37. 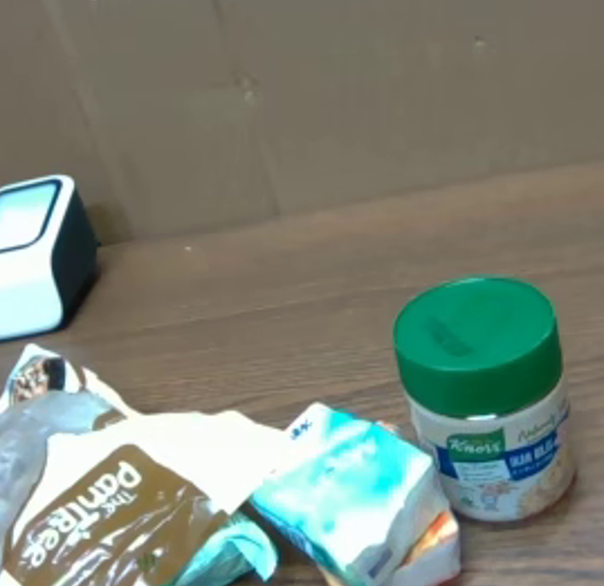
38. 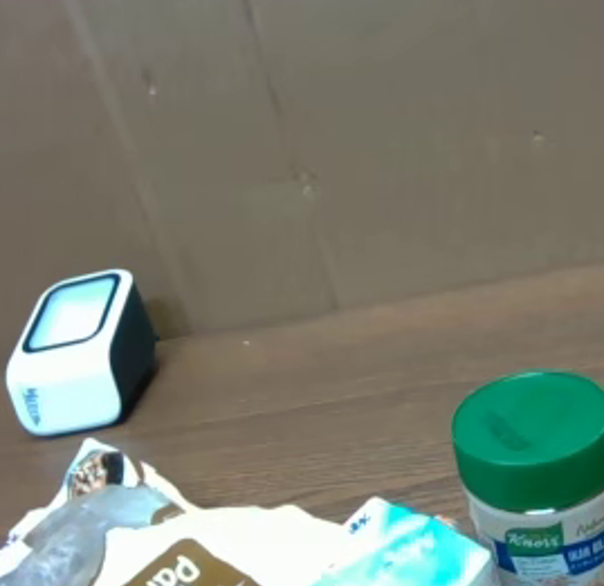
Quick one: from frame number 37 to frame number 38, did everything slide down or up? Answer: down
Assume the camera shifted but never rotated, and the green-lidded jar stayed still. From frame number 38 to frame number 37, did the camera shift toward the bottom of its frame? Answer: yes
